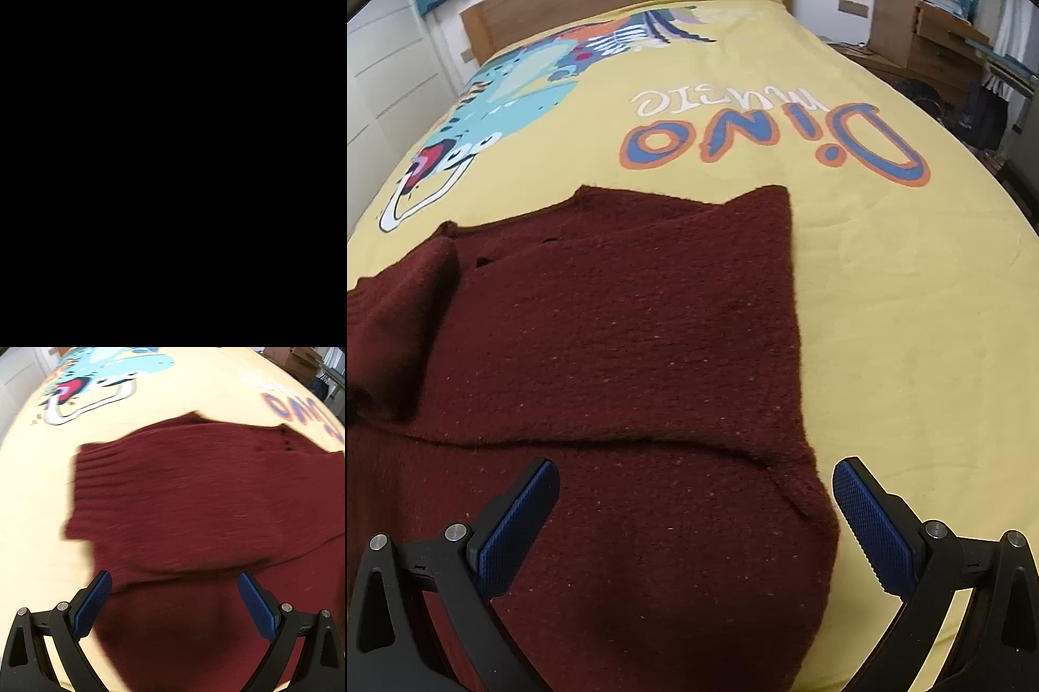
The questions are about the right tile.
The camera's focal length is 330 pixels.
**Guess how far the point at column 560, row 596 is from the lens.
(A) 3.2 inches (B) 5.3 inches (C) 1.9 inches**
(B)

**Need depth of the point at column 539, row 365 from the camera.
(A) 11.7 inches (B) 5.1 inches (C) 7.7 inches (D) 3.4 inches**
(C)

**Compared with the point at column 418, row 320, is the point at column 938, row 502 closer to the camera?
(A) Yes (B) No**
(A)

**From the viewpoint of this shot, is the point at column 882, row 432 under 10 inches away?
(A) Yes (B) No**
(A)

